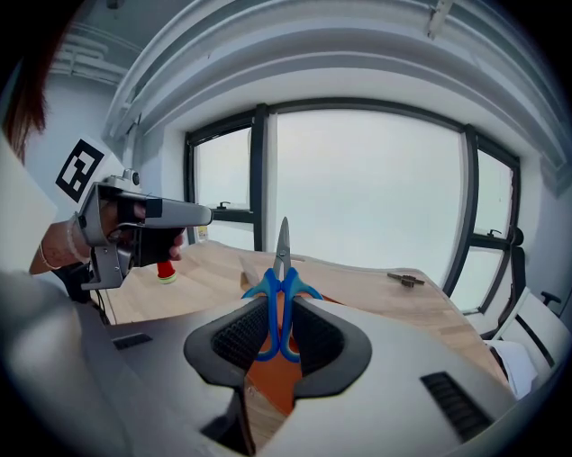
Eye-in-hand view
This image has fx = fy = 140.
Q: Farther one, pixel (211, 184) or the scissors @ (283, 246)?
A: pixel (211, 184)
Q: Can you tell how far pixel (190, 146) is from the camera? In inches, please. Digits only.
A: 43.1
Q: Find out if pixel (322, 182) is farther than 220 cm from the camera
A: no
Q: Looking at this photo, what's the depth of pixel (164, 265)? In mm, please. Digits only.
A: 382
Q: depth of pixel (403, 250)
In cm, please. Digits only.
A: 80.7
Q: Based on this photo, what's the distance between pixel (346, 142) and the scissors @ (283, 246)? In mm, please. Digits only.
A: 973
